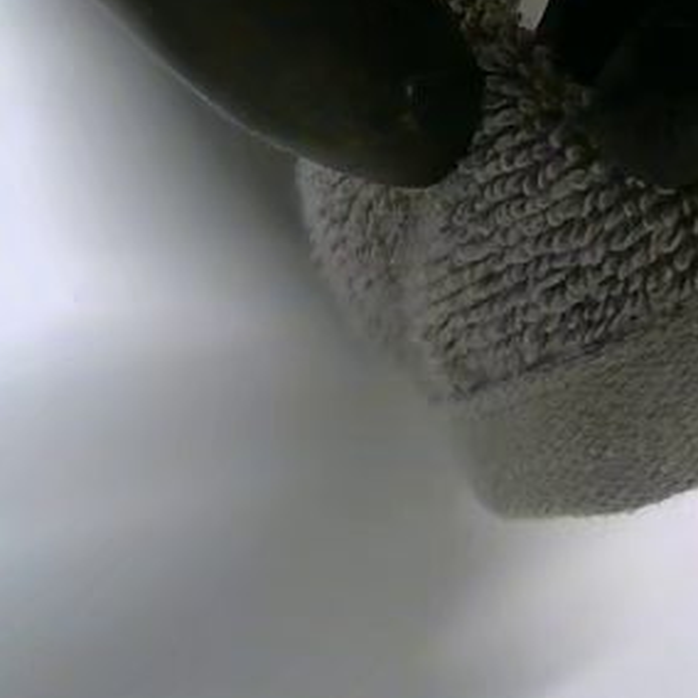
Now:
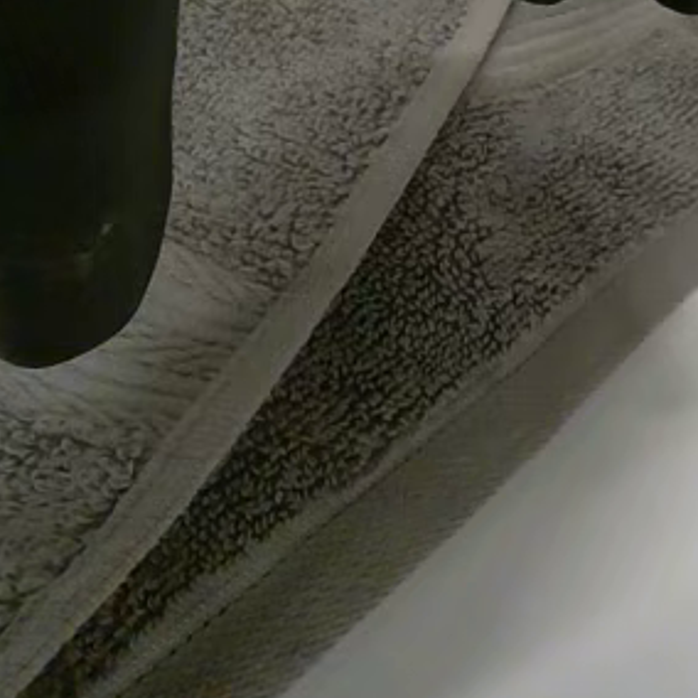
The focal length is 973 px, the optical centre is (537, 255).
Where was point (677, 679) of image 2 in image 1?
out of view
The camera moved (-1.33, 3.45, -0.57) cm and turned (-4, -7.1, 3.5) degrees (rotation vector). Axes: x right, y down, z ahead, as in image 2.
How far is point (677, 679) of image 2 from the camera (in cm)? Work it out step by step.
Match in image 1: out of view, so can't triangulate
Depth by eye ≈ 17.5 cm
